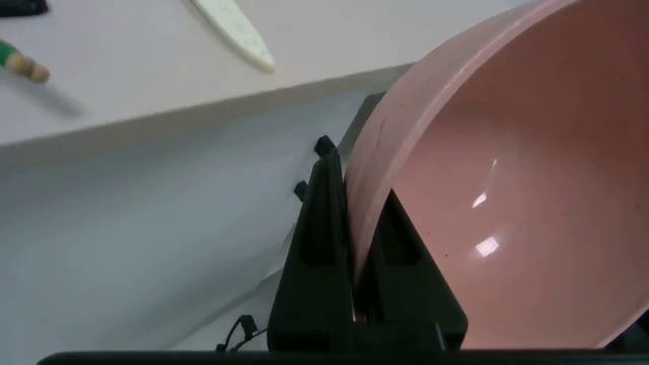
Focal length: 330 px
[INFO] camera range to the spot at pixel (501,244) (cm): 16.0
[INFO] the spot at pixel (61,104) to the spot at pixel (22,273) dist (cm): 14.2
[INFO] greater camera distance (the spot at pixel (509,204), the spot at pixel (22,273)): spot at pixel (22,273)
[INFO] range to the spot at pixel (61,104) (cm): 15.5
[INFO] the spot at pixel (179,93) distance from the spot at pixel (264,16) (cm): 12.4
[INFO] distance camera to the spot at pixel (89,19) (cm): 19.7
